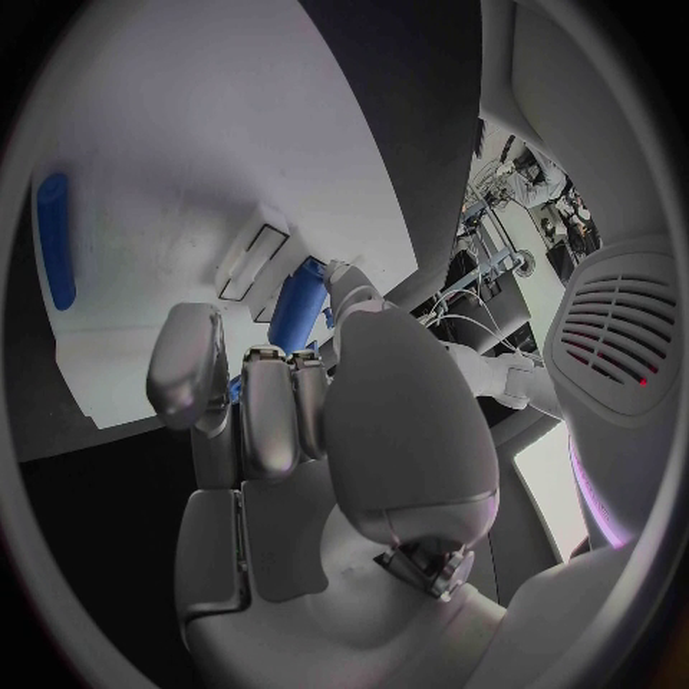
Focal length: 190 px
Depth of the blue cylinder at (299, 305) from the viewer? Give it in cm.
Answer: 12.8 centimetres
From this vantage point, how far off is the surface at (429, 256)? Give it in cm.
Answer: 30.0 centimetres
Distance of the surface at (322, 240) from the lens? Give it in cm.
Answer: 14.1 centimetres
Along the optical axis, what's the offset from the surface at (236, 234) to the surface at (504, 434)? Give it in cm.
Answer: 184.7 centimetres
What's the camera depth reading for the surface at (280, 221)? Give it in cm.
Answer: 10.0 centimetres
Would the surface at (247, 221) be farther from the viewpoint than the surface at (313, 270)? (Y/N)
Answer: N
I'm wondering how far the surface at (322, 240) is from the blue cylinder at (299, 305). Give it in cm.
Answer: 4.7 centimetres
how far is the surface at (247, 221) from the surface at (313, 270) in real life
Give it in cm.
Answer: 4.9 centimetres
